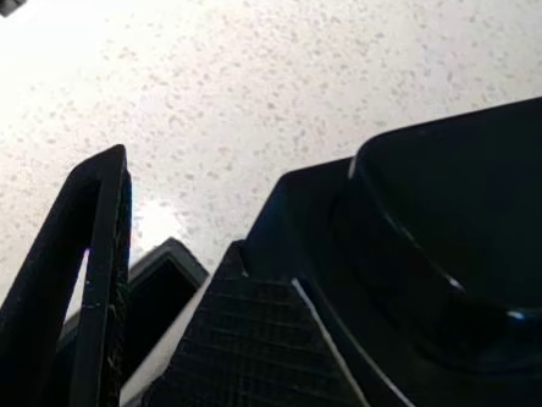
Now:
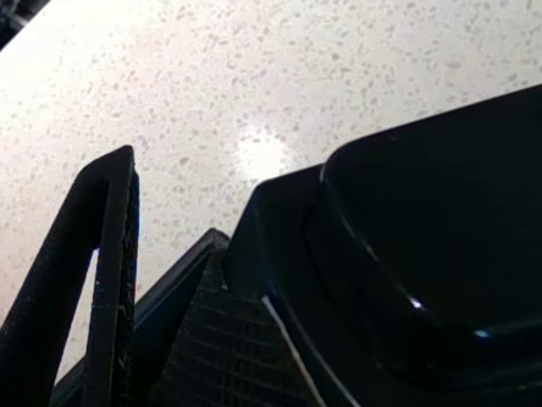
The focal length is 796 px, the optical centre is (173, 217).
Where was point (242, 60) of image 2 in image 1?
[180, 101]
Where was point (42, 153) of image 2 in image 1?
out of view
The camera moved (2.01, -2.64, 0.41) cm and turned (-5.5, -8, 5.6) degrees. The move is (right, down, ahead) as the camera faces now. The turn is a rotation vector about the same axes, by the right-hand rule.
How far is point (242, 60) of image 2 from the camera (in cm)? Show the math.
Match in image 1: (180, 101)
Lens distortion: small
Without the rotation = (180, 101) rotated by (5.5, 8, -5.6) degrees = (278, 14)
Shift in y = 14 - 60 = -46 px
Pixels from centre = 14 - 217 = -203 px
Depth = (focal length * move down - pixels from centre * move ahead) / shift = (796 * (-2.64) - (-203) * 0.41) / (-46) = (-2101.44 - (-83.23)) / (-46) = -2018.21 / (-46) = 43.9 cm
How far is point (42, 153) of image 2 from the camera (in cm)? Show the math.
Match in image 1: out of view, so can't triangulate
Depth ≈ 48.1 cm
